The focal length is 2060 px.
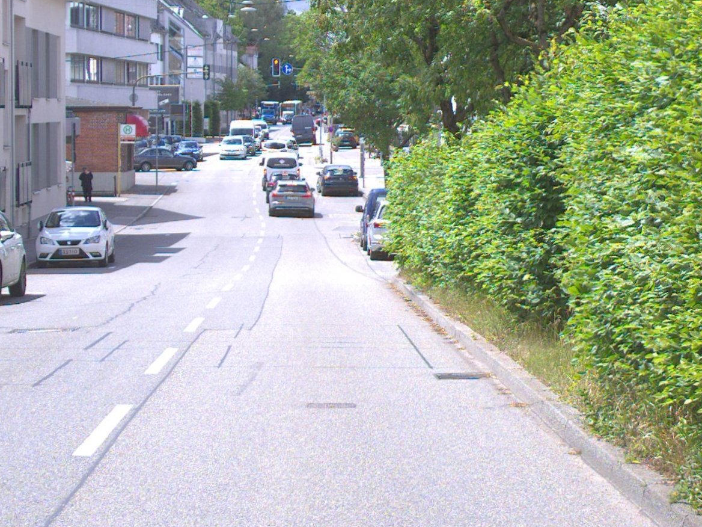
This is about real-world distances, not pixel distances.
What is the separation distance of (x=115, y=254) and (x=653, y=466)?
38217 mm

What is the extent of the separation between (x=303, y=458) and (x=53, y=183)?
53.7 m

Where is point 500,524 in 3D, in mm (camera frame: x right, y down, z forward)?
(723, 1247, 9934)

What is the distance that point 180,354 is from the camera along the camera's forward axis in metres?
20.3

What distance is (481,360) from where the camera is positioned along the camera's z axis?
19.8 m

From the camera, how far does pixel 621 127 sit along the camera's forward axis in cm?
1138

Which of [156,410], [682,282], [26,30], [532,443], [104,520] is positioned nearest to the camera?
[682,282]

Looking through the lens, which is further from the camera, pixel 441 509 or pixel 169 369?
pixel 169 369

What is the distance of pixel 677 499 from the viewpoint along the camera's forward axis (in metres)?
10.0

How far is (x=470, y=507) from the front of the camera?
34.6ft

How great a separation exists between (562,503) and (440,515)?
815 mm

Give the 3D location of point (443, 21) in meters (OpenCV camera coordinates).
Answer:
(1.33, -3.45, 29.59)

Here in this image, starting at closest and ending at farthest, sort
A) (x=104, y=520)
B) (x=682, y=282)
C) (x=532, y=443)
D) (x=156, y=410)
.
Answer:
(x=682, y=282) → (x=104, y=520) → (x=532, y=443) → (x=156, y=410)

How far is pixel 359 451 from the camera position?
41.9 ft

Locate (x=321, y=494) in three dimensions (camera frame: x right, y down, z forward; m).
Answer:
(-0.16, 1.22, 10.93)

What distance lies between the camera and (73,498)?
10806 mm

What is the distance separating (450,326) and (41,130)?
1518 inches

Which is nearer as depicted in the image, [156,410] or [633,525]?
[633,525]

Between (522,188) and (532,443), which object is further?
(522,188)

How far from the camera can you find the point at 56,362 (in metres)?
19.3

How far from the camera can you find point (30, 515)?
10.1 metres

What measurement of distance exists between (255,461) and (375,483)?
1.23 meters

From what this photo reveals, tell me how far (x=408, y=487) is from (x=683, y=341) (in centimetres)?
223
